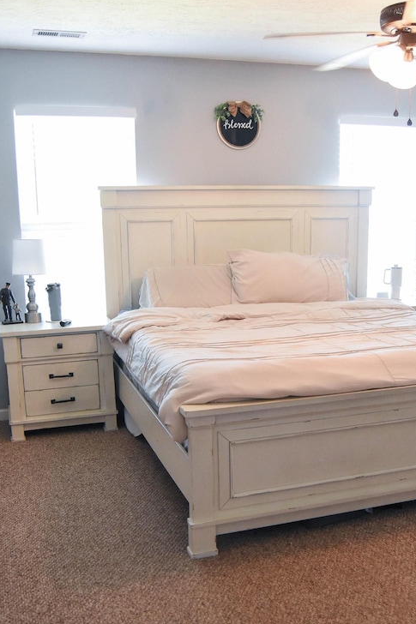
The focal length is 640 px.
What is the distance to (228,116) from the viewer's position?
14.7 ft

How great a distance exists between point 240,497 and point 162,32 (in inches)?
107

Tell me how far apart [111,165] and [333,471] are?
2.71 meters

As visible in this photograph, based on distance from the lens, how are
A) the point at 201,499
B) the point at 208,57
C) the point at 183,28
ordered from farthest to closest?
the point at 208,57 > the point at 183,28 > the point at 201,499

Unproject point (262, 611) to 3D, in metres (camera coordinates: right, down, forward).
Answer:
(0.18, 1.00, 2.08)

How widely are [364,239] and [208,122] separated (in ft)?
4.61

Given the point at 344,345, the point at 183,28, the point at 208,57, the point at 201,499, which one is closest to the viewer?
the point at 201,499

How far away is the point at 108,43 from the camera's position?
4.01m

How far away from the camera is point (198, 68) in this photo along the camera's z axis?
174 inches

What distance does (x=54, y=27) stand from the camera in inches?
144

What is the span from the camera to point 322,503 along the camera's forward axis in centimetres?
254

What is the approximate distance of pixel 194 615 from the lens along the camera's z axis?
208 cm

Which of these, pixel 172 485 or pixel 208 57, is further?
pixel 208 57

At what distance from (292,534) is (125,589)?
2.42ft

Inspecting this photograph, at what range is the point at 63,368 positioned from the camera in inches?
154

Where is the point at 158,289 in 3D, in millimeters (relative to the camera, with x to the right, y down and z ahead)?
(-312, -141, 4034)

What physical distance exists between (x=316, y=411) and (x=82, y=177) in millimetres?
2582

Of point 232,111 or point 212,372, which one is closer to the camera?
point 212,372

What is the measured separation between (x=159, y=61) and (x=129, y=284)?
4.91 feet

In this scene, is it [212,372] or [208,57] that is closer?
[212,372]

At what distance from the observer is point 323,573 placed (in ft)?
7.51

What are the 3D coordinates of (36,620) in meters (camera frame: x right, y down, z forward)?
(-0.57, 1.02, 2.07)

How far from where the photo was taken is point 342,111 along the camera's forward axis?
187 inches
